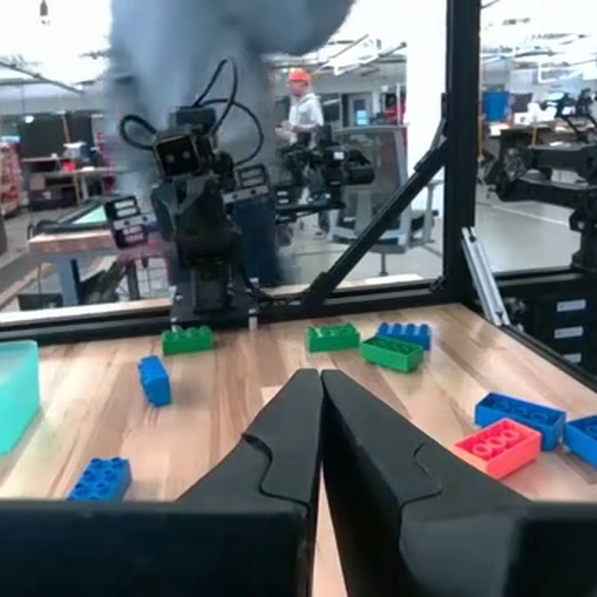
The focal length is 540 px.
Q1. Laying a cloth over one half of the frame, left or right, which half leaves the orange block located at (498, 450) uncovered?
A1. Left.

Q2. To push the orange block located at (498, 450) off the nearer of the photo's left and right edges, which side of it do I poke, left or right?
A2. Left.

